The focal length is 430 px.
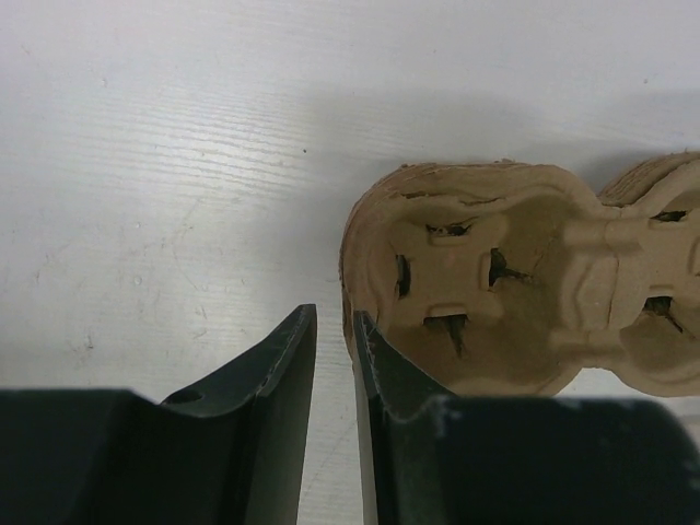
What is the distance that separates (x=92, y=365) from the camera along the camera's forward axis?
235mm

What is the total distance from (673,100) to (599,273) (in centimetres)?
11.9

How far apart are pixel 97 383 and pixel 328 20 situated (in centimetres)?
22.6

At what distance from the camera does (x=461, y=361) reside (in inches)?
7.62

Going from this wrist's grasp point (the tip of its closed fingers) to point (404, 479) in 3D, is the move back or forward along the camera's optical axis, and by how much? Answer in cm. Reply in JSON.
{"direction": "back", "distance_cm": 10.7}

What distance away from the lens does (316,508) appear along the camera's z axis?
267 millimetres

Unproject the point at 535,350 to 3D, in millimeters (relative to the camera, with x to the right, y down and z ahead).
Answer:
(85, 37, 193)

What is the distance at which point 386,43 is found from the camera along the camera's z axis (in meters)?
0.20

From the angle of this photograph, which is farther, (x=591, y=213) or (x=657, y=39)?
(x=657, y=39)

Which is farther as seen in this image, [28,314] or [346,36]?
[28,314]

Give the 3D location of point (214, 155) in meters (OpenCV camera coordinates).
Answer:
(-0.065, -0.055, 0.211)

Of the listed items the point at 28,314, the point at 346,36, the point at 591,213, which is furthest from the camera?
the point at 28,314

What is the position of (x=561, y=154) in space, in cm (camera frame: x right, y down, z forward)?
(11.0, -5.8, 22.0)

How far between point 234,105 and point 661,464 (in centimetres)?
21.3

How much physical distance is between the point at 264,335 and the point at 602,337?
164mm

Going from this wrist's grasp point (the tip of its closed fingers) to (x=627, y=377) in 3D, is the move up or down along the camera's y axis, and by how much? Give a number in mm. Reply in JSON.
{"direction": "down", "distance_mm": 31}

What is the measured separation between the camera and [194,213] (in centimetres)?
21.8

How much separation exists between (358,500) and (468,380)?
13.4cm

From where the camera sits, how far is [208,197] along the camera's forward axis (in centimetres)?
21.6

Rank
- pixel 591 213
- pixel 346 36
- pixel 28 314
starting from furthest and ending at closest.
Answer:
pixel 28 314 → pixel 346 36 → pixel 591 213

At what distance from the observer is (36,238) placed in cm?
21.6

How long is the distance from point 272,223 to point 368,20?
0.11 m

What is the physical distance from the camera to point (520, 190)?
15.6cm

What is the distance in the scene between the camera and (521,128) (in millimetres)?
216

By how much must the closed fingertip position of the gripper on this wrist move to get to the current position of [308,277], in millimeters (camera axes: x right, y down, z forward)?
(-16, -12, 80)

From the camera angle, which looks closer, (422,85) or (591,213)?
(591,213)

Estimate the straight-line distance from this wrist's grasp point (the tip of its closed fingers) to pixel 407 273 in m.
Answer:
0.07
